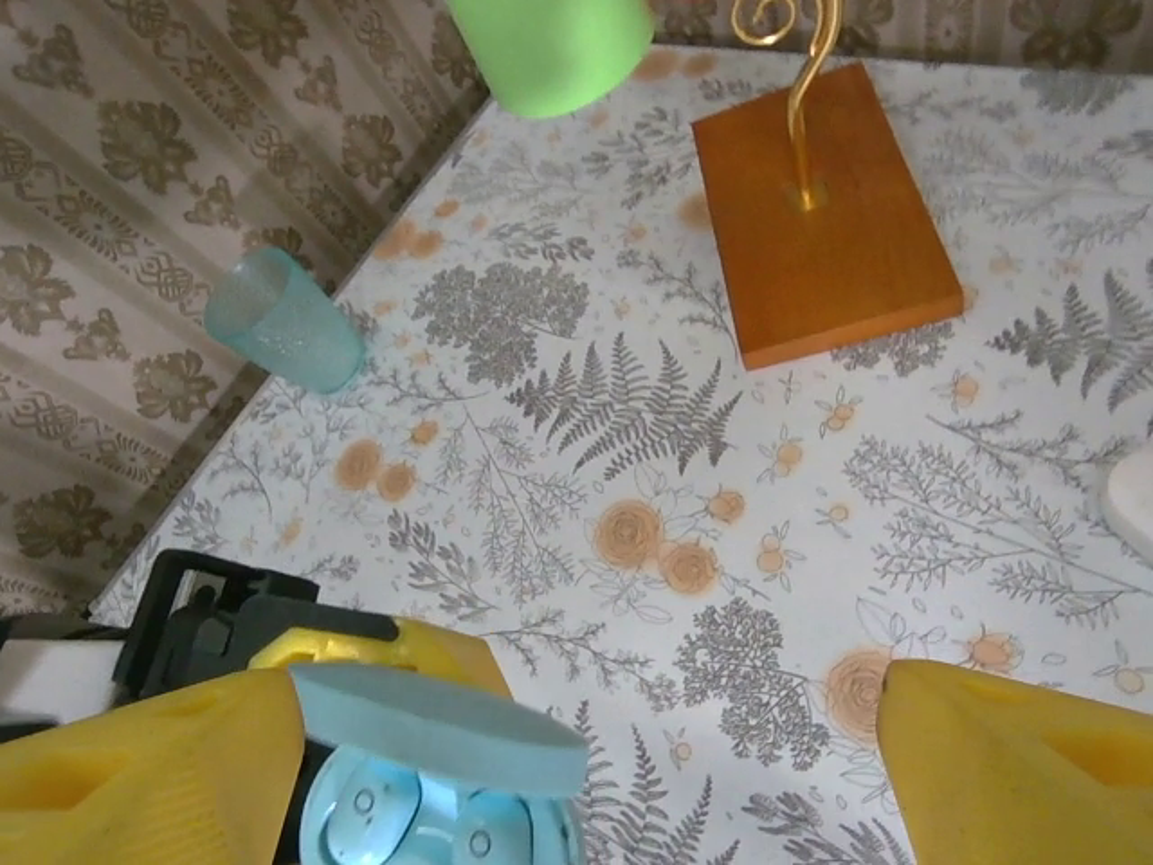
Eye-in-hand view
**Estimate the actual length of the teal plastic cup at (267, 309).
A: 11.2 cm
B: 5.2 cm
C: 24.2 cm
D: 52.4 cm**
A

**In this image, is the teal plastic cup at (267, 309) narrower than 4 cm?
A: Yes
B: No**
B

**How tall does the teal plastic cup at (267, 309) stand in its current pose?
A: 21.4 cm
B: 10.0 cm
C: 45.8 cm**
B

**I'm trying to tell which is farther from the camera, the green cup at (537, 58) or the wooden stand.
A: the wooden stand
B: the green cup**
A

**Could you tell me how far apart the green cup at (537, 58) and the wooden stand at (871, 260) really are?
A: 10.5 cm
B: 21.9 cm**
B

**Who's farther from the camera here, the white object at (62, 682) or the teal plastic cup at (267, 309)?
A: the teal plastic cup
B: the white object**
A

